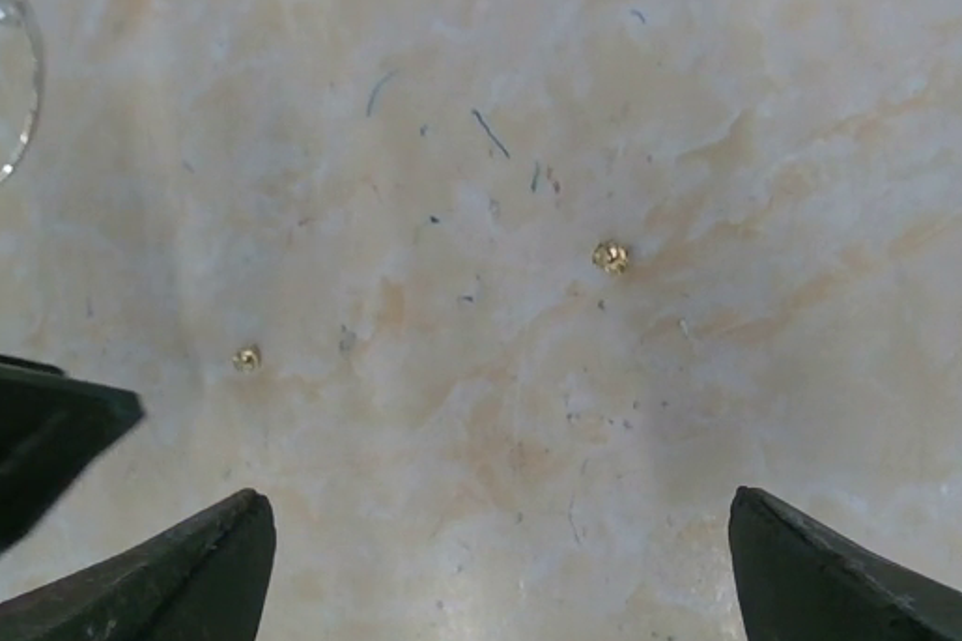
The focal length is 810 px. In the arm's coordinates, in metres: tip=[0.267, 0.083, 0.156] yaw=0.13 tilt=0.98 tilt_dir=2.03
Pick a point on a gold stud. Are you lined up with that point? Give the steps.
Gold stud: at (611, 256)
Going straight down, the gripper lands at: (682, 469)
Gap right in the picture ≈ -0.024 m
Gap up in the picture ≈ 0.074 m
Picture right, in the arm's axes = (cos(yaw), sin(yaw)) = (cos(0.13), sin(0.13)) = (0.992, 0.130)
Picture up, in the arm's axes = (-sin(yaw), cos(yaw)) = (-0.130, 0.992)
Move = gap right · picture right + gap up · picture up = -0.024 · (0.992, 0.130) + 0.074 · (-0.130, 0.992) = (-0.033, 0.070) m
Goal = tip + move = (0.267, 0.083) + (-0.033, 0.070) = (0.234, 0.153) m
Distance to move = √((-0.033)² + 0.070²) = 0.077 m
Lined up (within 0.02 m)? 0.077 ≥ 0.02, so no
